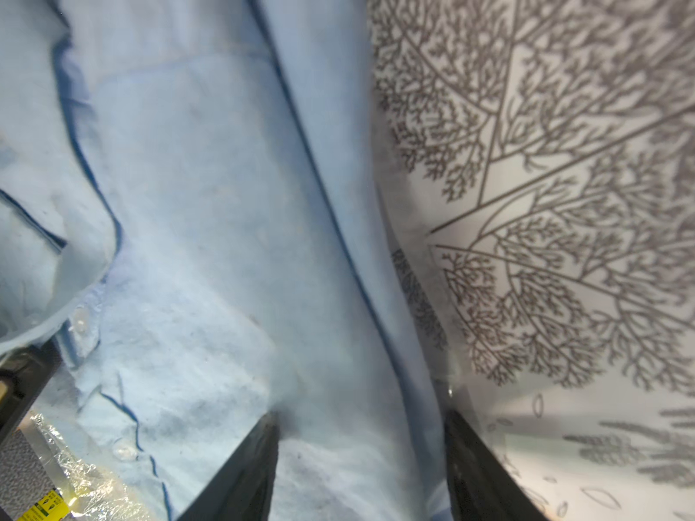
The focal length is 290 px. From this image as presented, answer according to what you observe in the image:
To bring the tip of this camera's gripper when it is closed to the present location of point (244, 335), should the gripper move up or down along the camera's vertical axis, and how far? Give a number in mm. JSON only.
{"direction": "up", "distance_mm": 29}

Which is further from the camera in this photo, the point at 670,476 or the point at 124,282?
the point at 124,282

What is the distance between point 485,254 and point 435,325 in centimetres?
2.5

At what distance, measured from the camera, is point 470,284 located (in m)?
0.074

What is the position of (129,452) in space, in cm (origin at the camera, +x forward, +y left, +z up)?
(15.5, 11.4, -9.4)

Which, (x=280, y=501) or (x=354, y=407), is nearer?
(x=354, y=407)

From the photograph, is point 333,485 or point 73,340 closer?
point 333,485

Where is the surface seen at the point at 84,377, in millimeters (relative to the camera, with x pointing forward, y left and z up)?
(138, 122, -51)

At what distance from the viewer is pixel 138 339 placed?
109mm

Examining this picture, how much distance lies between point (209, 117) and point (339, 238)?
0.121 feet

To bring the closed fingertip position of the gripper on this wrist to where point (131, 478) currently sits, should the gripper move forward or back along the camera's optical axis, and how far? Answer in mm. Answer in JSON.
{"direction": "forward", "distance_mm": 74}

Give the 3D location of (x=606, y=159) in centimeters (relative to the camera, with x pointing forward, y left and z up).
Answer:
(5.3, -4.8, 1.7)

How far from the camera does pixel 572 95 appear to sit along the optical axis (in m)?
0.052

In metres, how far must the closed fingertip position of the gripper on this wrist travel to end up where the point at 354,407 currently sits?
0.015

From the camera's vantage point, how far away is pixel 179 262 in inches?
3.27

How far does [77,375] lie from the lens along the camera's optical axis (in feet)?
0.461

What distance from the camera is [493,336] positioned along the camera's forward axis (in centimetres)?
7.7

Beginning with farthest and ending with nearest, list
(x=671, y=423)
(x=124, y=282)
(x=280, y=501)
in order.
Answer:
(x=280, y=501)
(x=124, y=282)
(x=671, y=423)

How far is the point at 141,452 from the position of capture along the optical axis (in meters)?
0.149

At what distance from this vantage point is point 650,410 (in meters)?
0.066

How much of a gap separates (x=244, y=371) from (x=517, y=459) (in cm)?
9.1

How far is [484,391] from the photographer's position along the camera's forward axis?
85 mm

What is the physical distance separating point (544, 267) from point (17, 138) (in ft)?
0.465

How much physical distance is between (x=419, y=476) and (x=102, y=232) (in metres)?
0.121

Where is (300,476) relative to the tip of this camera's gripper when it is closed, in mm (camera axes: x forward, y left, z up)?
(15, 21, -25)

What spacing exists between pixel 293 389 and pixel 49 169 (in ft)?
0.308

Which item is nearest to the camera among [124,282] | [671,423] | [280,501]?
[671,423]
